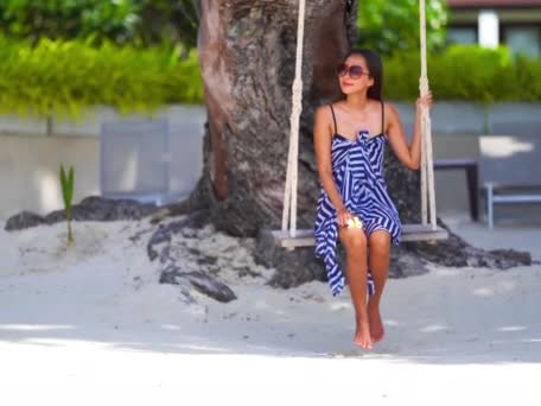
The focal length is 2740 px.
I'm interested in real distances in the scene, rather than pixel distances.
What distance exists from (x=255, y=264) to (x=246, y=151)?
684mm

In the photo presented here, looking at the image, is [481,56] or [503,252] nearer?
[503,252]

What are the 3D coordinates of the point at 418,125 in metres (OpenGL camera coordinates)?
(0.74, 0.39, -13.65)

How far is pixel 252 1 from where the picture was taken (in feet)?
50.8

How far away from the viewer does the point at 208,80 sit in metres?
16.4

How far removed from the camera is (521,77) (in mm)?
26800

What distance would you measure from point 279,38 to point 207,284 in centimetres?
154

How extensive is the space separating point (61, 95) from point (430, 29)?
30.1 ft

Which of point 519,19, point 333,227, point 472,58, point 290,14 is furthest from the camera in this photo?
point 519,19

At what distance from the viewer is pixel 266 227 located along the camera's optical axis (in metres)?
16.4

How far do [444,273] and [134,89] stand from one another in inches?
359

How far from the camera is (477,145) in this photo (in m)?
26.7

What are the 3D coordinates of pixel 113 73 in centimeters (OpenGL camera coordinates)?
(-143, 118, -2491)

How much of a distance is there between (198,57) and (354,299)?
4.14m

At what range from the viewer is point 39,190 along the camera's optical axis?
82.3ft

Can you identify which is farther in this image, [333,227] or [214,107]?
[214,107]

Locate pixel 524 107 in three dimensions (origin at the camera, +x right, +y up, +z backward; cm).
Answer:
(250, 94, -2696)

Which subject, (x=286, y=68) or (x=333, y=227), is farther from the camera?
(x=286, y=68)

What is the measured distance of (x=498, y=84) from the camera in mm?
26611

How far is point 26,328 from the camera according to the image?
13.5 m

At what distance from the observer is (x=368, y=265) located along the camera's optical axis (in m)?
13.3

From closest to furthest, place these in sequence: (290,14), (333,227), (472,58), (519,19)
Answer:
1. (333,227)
2. (290,14)
3. (472,58)
4. (519,19)

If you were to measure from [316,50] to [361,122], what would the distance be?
244cm
